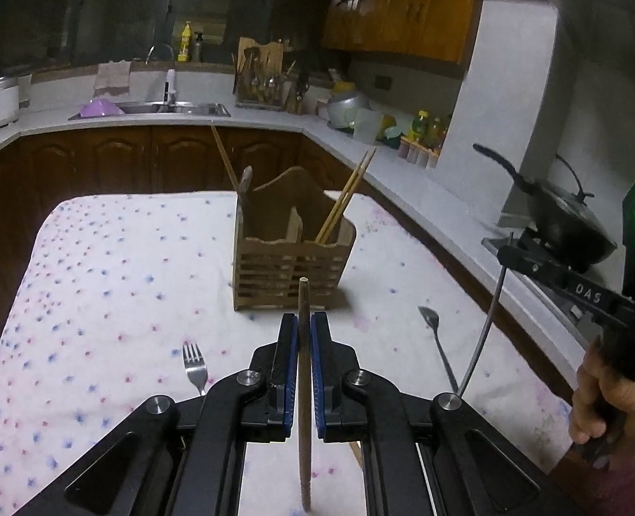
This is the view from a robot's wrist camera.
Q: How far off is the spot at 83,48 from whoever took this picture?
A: 40.6 in
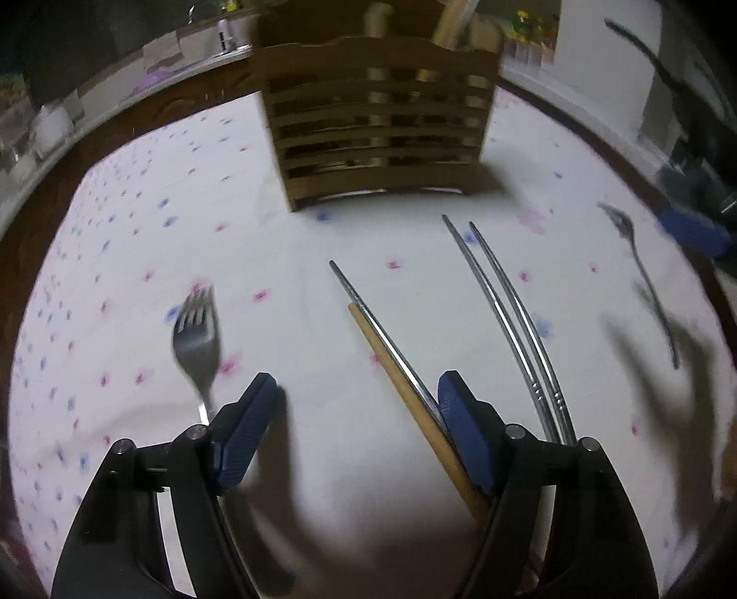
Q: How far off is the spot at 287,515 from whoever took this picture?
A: 3.6 in
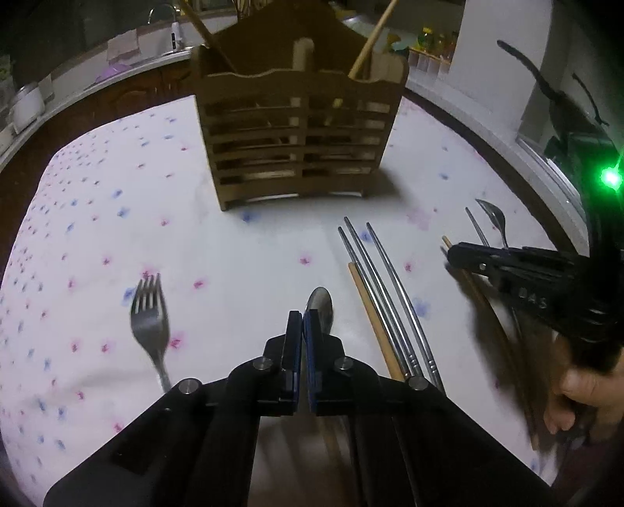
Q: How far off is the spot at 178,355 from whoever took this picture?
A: 5.0 in
